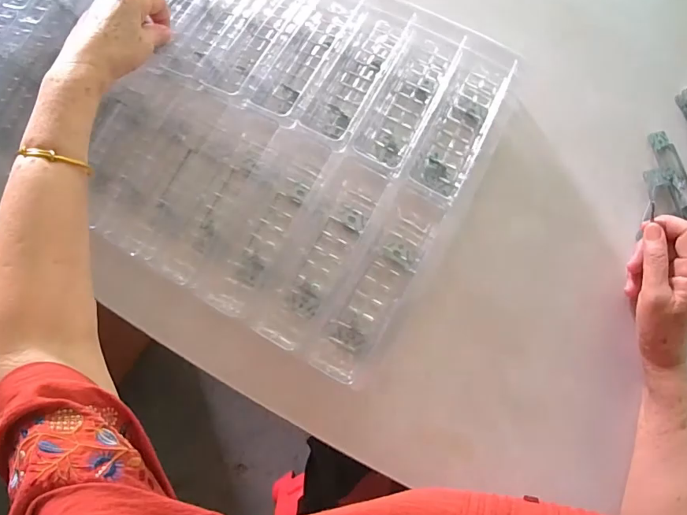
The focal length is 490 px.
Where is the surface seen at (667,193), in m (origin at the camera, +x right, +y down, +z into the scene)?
(0.356, -0.071, 0.436)

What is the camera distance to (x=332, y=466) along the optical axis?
0.56 m

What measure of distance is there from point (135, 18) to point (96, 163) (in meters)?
0.16

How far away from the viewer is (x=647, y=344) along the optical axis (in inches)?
14.44

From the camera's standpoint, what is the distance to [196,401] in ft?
3.55

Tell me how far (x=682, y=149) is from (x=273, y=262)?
47.8 centimetres

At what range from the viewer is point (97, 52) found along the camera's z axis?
1.037ft

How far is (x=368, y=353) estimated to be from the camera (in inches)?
16.46

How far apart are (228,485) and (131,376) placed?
14.56 inches

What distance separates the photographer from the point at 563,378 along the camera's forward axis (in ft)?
1.38

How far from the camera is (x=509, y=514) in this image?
11.26 inches

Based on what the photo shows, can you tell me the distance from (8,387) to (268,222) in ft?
0.85

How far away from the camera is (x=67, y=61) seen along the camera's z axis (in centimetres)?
31.1

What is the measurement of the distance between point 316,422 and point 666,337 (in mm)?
326

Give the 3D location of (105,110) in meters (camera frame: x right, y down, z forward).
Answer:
(-0.234, -0.152, 0.427)

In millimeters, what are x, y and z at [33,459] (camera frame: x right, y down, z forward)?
(-161, 108, 201)

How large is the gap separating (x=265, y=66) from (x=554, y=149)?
29.8 centimetres

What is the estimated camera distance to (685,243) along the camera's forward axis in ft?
1.14
